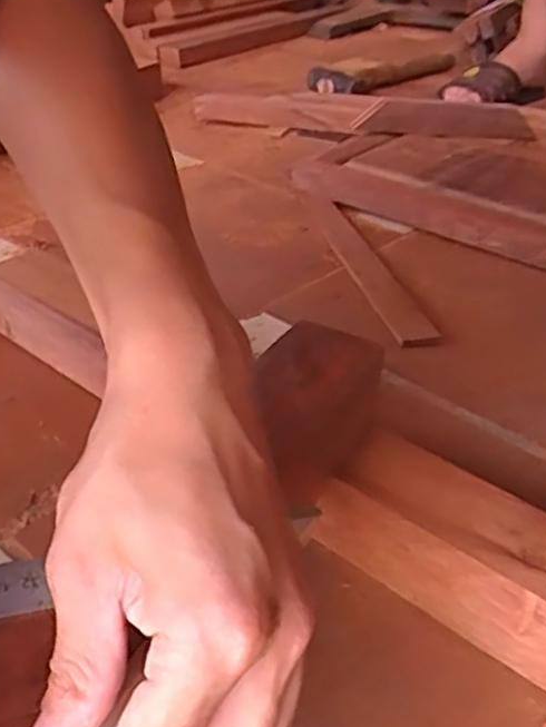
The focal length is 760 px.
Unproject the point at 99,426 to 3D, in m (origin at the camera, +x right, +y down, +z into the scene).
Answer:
(-0.051, 0.019, 0.220)

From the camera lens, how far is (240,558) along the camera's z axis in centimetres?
20.3

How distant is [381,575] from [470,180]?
527 mm

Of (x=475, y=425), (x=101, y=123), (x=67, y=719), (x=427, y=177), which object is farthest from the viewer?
(x=427, y=177)

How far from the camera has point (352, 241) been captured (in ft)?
2.496

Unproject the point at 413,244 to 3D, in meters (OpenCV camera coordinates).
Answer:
(0.143, -0.121, 0.793)

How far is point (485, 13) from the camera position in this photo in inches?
50.21

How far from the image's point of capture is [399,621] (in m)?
0.397

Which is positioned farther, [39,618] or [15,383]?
[15,383]

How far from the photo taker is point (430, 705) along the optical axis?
35.6 centimetres

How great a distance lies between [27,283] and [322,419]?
28.4 cm

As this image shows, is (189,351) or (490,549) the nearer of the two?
(189,351)

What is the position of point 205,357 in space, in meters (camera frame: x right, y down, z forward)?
(-0.021, -0.002, 0.232)

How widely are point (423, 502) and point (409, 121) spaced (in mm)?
677

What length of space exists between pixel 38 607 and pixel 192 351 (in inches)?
4.51

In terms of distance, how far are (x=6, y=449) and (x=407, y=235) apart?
0.475 m

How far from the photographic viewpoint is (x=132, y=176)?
11.00 inches

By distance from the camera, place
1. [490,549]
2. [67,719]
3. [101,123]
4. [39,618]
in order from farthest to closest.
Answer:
[490,549] > [101,123] > [39,618] > [67,719]

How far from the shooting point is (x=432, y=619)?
39.7 cm

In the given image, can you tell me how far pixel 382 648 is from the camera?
1.248 ft

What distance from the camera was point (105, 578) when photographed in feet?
0.696

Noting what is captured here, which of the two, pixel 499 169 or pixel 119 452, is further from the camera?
pixel 499 169

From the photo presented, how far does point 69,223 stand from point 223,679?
177mm
